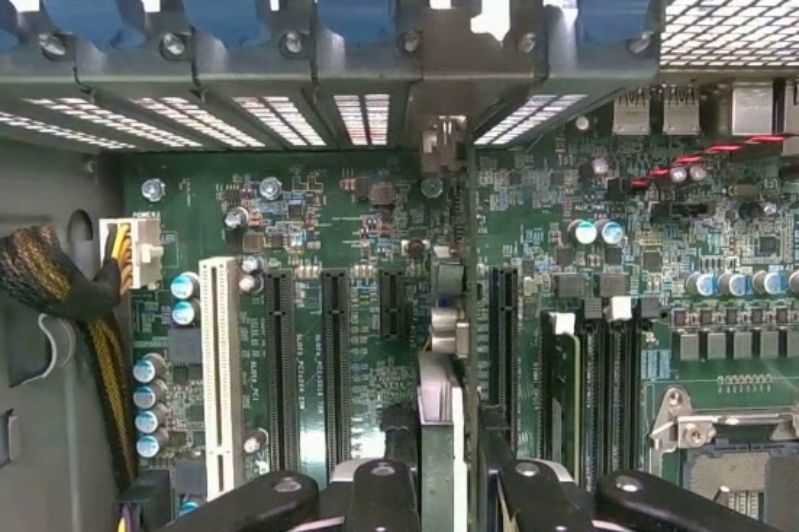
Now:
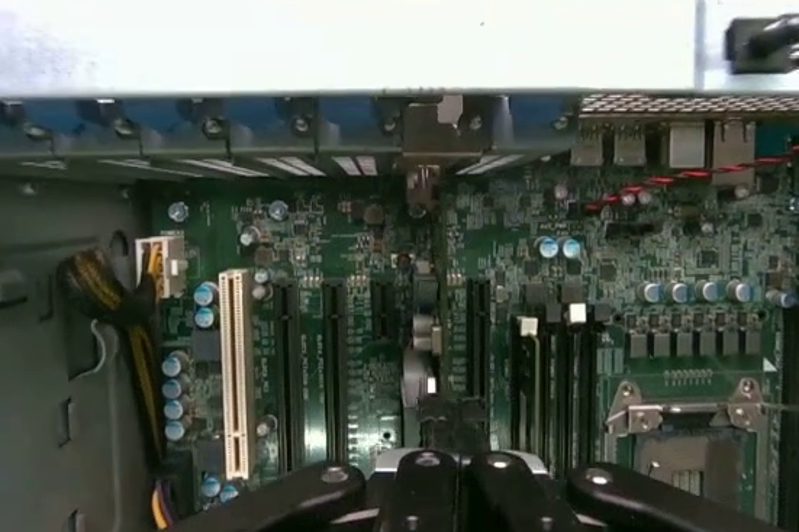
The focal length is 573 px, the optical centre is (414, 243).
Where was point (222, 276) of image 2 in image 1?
[203, 264]
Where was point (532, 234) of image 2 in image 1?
[566, 216]
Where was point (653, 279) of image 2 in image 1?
[704, 269]
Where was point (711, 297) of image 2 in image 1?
[773, 290]
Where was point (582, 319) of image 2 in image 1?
[626, 315]
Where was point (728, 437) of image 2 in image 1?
[793, 453]
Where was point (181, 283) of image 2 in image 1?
[156, 273]
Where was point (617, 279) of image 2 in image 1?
[663, 269]
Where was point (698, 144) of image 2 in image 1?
[765, 107]
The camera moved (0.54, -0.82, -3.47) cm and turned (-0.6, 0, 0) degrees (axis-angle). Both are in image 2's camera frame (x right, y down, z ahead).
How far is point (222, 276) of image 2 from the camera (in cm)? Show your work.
In image 1: (203, 264)
Lens distortion: small
With the camera's turn undone = (203, 264) rotated by (0.6, 0, 0) degrees = (203, 258)
Shift in x = 203 − 222 = -19 px
Pixels from centre = 203 − 414 = -211 px
Depth = (focal length × move right − pixels from centre × move ahead) ÷ shift = (573 × 0.54 − (-211) × (-3.47)) ÷ (-19) = (309.42 − 732.17) ÷ (-19) = -422.75 ÷ (-19) = 22.2 cm
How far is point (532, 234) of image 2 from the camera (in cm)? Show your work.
In image 1: (566, 216)
Lens distortion: small
With the camera's turn undone = (566, 216) rotated by (0.6, 0, 0) degrees = (566, 210)
Shift in x = 566 − 532 = 34 px
Pixels from centre = 566 − 414 = 152 px
Depth = (focal length × move right − pixels from centre × move ahead) ÷ shift = (573 × 0.54 − 152 × (-3.47)) ÷ 34 = (309.42 − (-527.44)) ÷ 34 = 836.86 ÷ 34 = 24.6 cm
